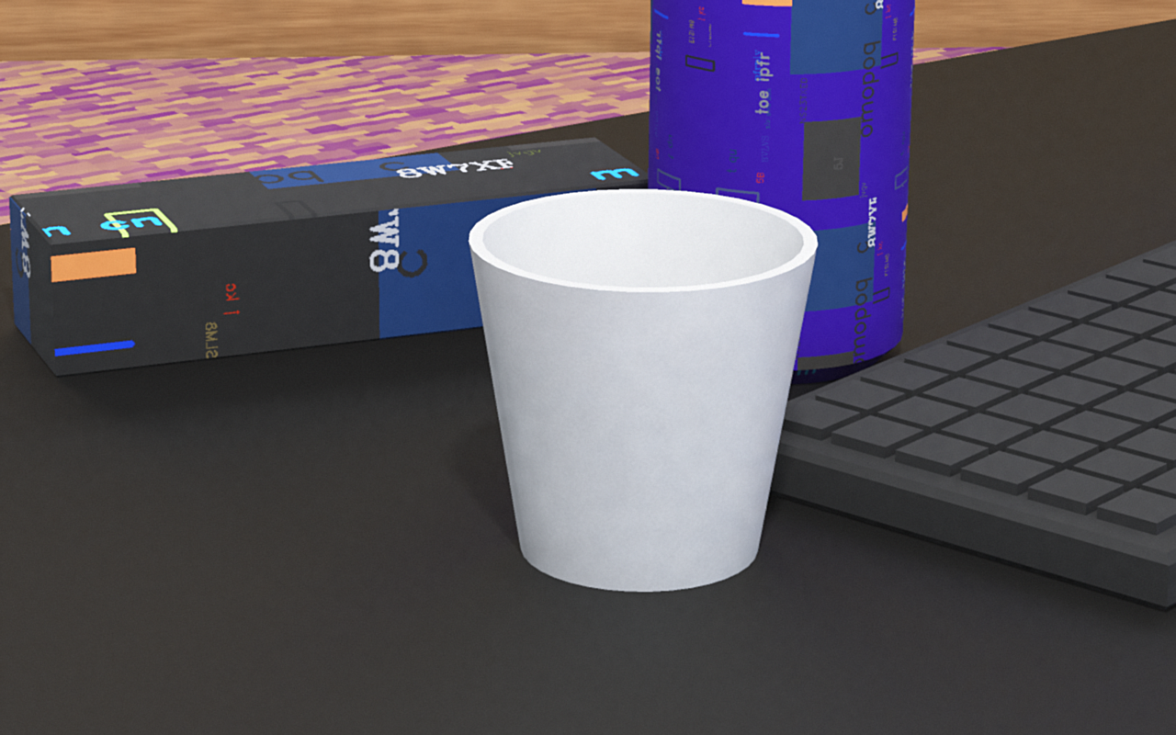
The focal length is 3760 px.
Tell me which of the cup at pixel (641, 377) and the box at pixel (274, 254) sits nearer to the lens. cup
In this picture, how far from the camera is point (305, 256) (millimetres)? 1011
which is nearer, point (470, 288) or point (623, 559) point (623, 559)
